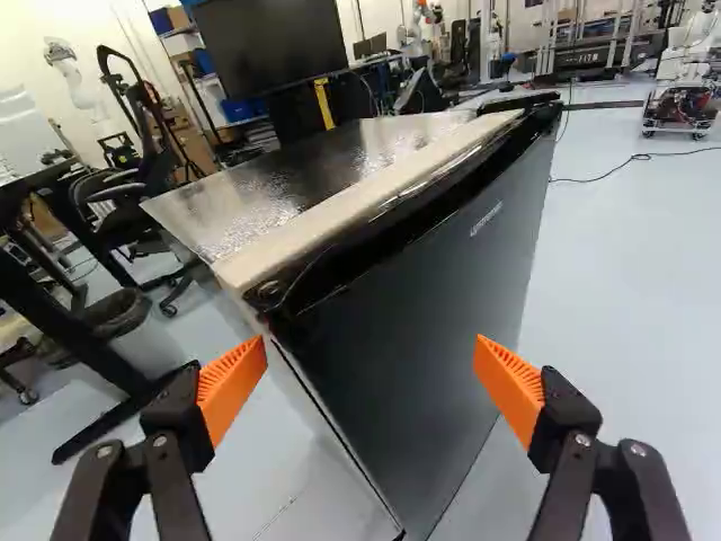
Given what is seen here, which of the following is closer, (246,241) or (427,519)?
(246,241)

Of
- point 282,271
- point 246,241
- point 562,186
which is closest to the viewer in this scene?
point 282,271

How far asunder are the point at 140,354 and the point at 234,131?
4.257m

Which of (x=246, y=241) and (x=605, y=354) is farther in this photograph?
(x=605, y=354)

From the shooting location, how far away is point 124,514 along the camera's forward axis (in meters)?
0.096

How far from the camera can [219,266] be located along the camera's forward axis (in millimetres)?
182

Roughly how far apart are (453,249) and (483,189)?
6.8cm

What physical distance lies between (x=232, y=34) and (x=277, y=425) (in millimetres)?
3594

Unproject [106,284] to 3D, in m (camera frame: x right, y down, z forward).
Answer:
(-2.034, 0.031, 2.034)

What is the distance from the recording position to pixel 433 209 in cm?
23.3

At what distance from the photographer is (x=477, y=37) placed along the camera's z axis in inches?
278.46

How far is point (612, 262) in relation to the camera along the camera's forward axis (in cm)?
118.2

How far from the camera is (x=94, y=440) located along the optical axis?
93.7 centimetres

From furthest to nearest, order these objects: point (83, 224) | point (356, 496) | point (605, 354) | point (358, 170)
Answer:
point (83, 224), point (605, 354), point (356, 496), point (358, 170)

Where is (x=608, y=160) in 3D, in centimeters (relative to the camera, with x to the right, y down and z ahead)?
(180.3, -91.1, 201.5)

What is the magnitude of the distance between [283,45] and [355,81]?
1.149m

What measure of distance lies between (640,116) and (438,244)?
3.994m

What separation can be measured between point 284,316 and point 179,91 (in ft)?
17.217

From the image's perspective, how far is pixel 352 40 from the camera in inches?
220.97

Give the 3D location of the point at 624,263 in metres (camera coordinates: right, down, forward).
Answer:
(1.107, -0.076, 1.163)

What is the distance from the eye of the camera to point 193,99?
12.516 ft

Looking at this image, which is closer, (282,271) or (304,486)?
(282,271)

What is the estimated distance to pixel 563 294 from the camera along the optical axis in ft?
3.564
